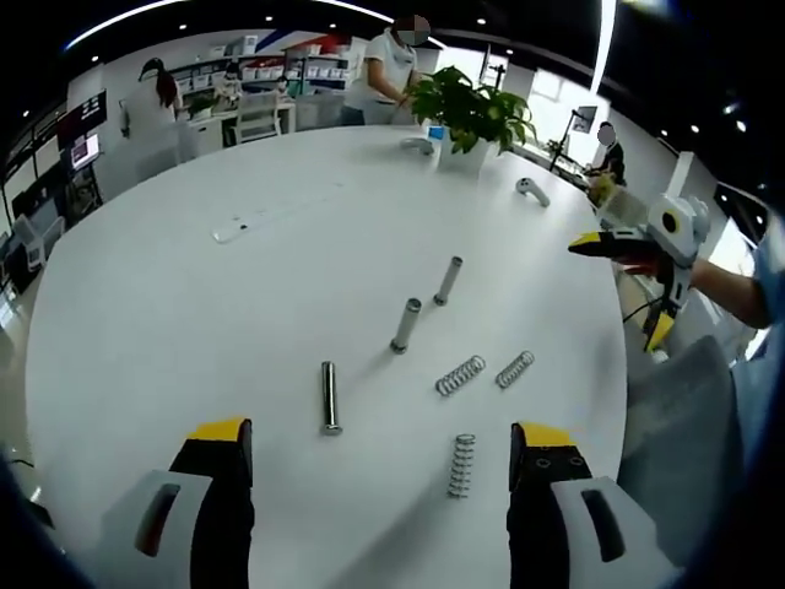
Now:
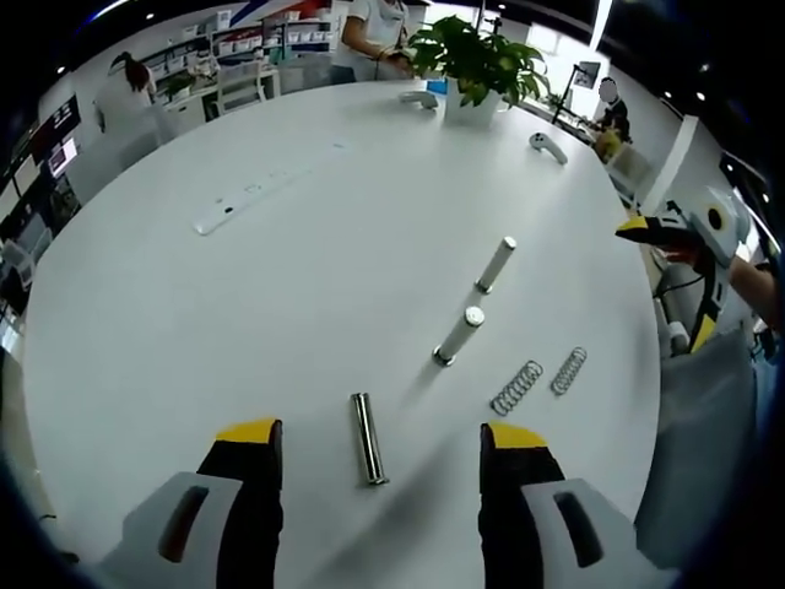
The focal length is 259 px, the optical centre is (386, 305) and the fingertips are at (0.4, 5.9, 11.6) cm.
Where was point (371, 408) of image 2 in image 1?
[335, 373]
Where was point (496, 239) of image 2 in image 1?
[450, 256]
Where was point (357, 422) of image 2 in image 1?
[324, 381]
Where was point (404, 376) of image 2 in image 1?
[363, 356]
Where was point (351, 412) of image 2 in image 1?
[320, 375]
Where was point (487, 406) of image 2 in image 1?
[433, 387]
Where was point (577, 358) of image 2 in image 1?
[524, 360]
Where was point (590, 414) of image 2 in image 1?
[537, 408]
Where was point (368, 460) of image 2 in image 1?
[328, 409]
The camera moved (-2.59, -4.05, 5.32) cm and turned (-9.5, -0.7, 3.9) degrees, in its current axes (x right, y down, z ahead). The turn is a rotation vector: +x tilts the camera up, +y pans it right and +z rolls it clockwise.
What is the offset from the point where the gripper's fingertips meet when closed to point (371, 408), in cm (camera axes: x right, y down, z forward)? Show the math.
Same point in image 1: (335, 373)
Lens distortion: small
With the camera's turn undone = (335, 373) rotated by (9.5, 0.7, -3.9) degrees = (343, 332)
Shift in y = 332 − 408 = -76 px
Pixels from centre = 332 − 305 = 27 px
Depth = (focal length × move down − pixels from centre × move ahead) ÷ shift = (259 × (-4.05) − 27 × 5.32) ÷ (-76) = (-1048.95 − 143.64) ÷ (-76) = -1192.59 ÷ (-76) = 15.7 cm
Right of the camera ≈ -0.9 cm
Down from the camera ≈ 6.6 cm
Offset = (right, down, depth) − fingertips = (-0.9, 6.6, 15.7) − (0.4, 5.9, 11.6) = (-1.3, 0.7, 4.1) cm
Between the fingers? no
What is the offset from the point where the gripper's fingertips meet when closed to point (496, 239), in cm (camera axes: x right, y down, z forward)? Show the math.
Same point in image 1: (450, 256)
Lens distortion: too large to triangulate
Depth ≈ 26.8 cm
Right of the camera ≈ 12.4 cm
Down from the camera ≈ -7.4 cm
Offset = (right, down, depth) − fingertips = (12.4, -7.4, 26.8) − (0.4, 5.9, 11.6) = (12.0, -13.3, 15.2) cm
Between the fingers? no
